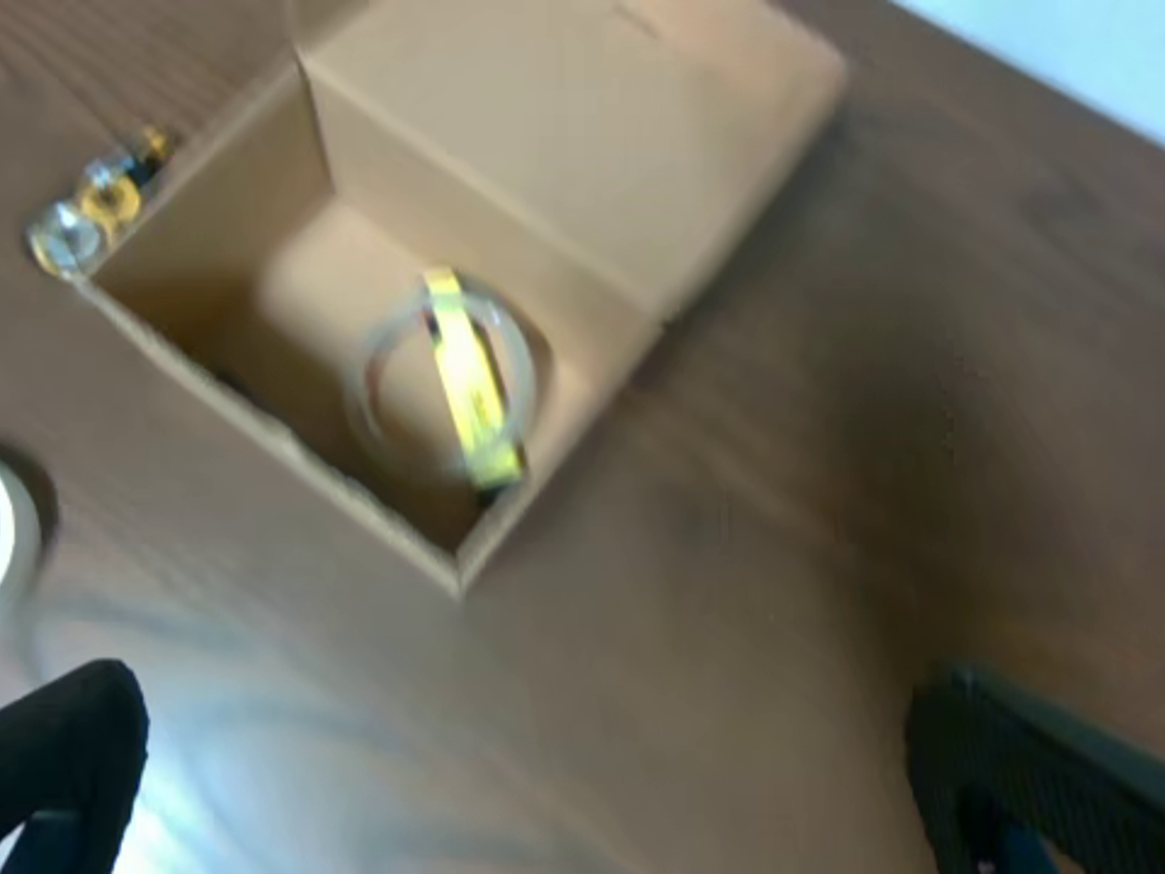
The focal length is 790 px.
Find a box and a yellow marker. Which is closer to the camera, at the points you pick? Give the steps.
Box: at (549, 144), depth ≈ 34.3 cm
Yellow marker: at (472, 389), depth ≈ 39.4 cm
Comparison: 34.3 < 39.4
Closer: box
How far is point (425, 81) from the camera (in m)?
0.346
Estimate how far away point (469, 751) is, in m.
0.363
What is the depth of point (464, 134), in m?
0.340
